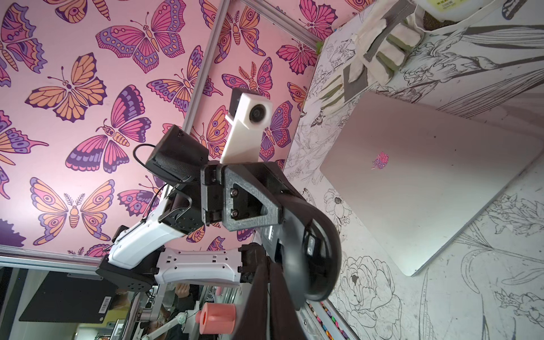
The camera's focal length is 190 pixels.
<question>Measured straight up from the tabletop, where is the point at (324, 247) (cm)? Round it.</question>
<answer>24</answer>
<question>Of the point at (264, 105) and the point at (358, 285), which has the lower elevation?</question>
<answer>point at (358, 285)</answer>
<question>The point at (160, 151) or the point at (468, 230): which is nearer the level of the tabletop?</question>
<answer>point at (468, 230)</answer>
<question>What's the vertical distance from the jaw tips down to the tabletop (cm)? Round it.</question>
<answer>29</answer>
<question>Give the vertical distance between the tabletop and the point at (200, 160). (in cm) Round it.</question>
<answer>32</answer>
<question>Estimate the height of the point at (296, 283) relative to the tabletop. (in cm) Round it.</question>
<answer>25</answer>
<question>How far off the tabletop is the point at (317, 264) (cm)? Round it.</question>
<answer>24</answer>
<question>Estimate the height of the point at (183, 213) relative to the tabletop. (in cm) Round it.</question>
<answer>32</answer>
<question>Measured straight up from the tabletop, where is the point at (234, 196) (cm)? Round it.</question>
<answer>29</answer>
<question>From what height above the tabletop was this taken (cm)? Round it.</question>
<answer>34</answer>
